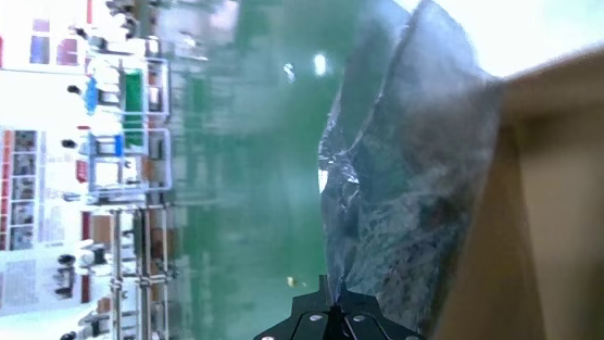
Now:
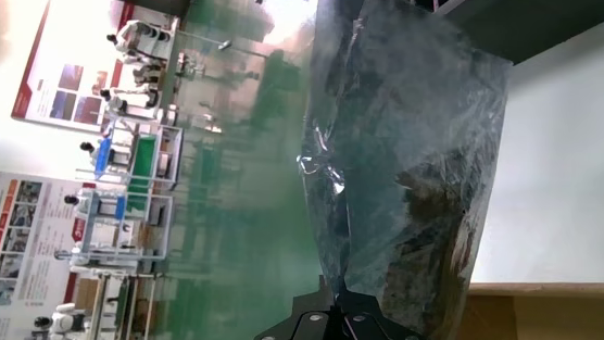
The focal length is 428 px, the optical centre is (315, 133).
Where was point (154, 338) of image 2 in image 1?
[174, 261]
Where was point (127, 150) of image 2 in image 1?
[115, 88]
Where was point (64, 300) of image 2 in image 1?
[82, 237]
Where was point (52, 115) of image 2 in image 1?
[32, 61]
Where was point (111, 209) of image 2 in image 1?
[110, 148]
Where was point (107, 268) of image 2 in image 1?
[116, 204]
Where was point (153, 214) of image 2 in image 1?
[153, 148]
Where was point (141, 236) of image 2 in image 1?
[144, 170]
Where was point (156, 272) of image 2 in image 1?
[165, 202]
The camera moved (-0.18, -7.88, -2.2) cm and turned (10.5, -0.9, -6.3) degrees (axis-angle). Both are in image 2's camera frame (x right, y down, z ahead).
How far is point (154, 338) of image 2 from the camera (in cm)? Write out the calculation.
Match in image 1: (174, 261)
Lens distortion: small
Corrected for the turn = (174, 261) rotated by (-10.5, 0.9, 6.3) degrees = (153, 334)
Parallax in y = 334 - 338 = -4 px, too small to triangulate
Depth ≈ 574.5 cm
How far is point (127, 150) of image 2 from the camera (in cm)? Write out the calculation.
Match in image 1: (115, 88)
Lens distortion: small
Corrected for the turn = (115, 88) rotated by (-10.5, 0.9, 6.3) degrees = (126, 146)
Parallax in y = 146 - 150 = -4 px, too small to triangulate
Depth ≈ 614.7 cm
